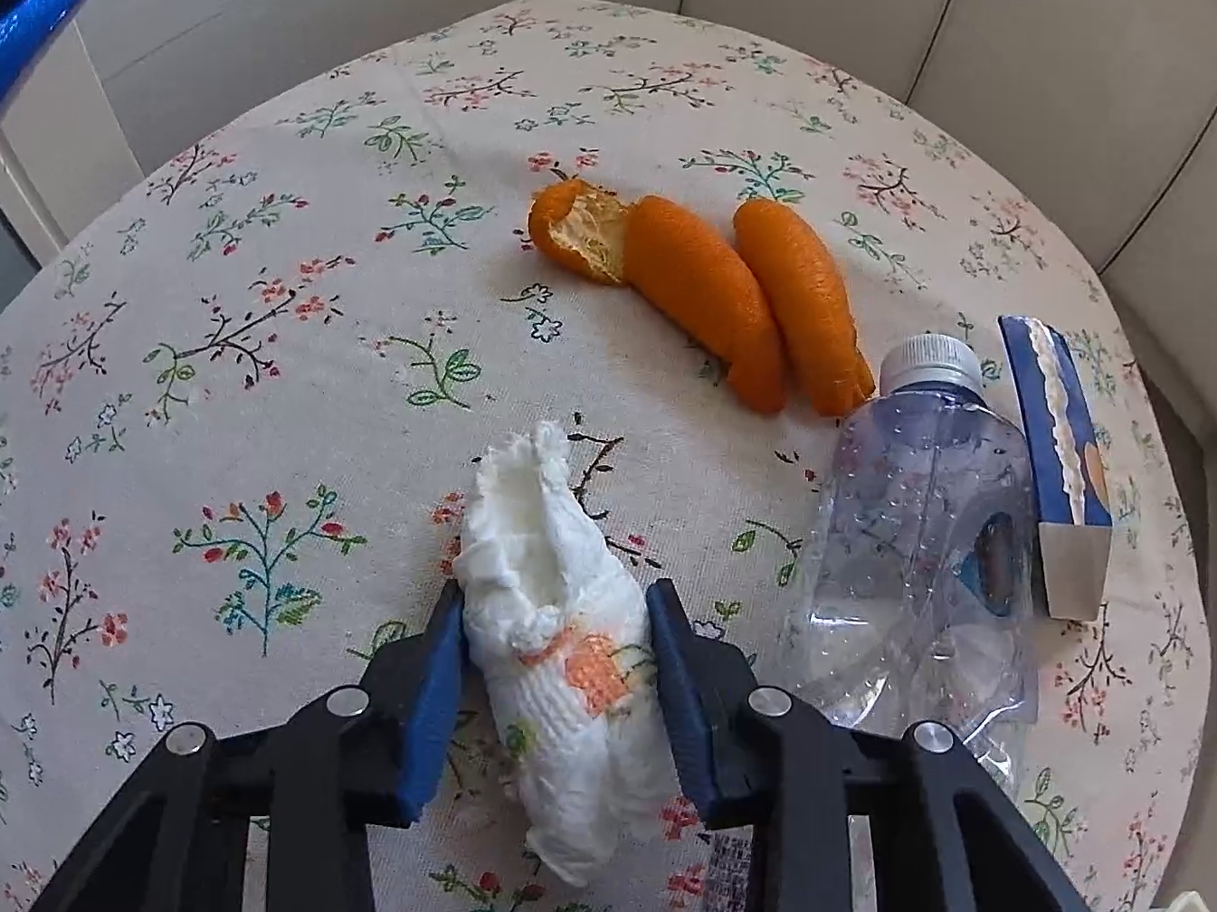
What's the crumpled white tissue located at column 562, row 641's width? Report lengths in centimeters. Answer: The crumpled white tissue located at column 562, row 641 has a width of 3.4cm.
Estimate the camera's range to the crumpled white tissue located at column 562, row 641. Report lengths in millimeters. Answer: Seen from the camera, the crumpled white tissue located at column 562, row 641 lies at a depth of 100mm.
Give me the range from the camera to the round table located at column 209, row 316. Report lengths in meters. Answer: In camera coordinates, the round table located at column 209, row 316 has a depth of 0.165m.
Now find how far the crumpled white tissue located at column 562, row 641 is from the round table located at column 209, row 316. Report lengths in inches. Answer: Measured point to point, the round table located at column 209, row 316 and the crumpled white tissue located at column 562, row 641 are 6.5in apart.
